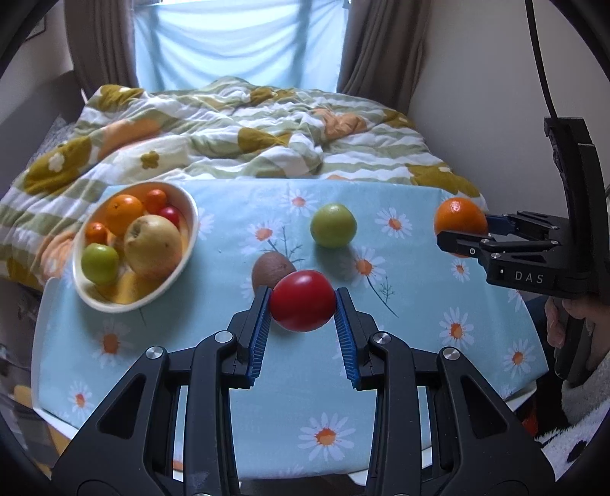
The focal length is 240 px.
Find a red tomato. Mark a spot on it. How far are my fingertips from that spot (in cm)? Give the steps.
Where the fingertips would meet: at (303, 294), depth ≈ 13.1 cm
Red tomato: at (302, 300), depth ≈ 10.6 cm
Ahead = object depth - fingertip depth = 10.6 - 13.1 = -2.5 cm
Right of the fingertips ≈ 0.0 cm
Down from the fingertips ≈ -0.4 cm
Distance = √(ahead² + right² + down²) = √((-2.5)² + 0.0² + (-0.4)²) = 2.5 cm
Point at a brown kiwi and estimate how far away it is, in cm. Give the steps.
Pixel: (268, 269)
Edge pixels: (251, 283), (286, 257)
Size in pixels = √((286 - 251)² + (283 - 257)²) = 44 px
Physical size ≈ 4.6 cm
Depth = focal length · physical size / size in pixels = 240 · 4.6 / 44 = 25.1 cm
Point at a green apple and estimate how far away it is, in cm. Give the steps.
Pixel: (333, 225)
Edge pixels: (310, 226), (357, 226)
Size in pixels = 357 - 310 = 47 px
Physical size ≈ 5.6 cm
Depth = focal length · physical size / size in pixels = 240 · 5.6 / 47 = 28.6 cm
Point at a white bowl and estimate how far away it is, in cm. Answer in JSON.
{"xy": [189, 244], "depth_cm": 23.9}
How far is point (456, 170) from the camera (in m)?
0.885
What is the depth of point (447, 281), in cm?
28.4
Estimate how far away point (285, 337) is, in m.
0.225
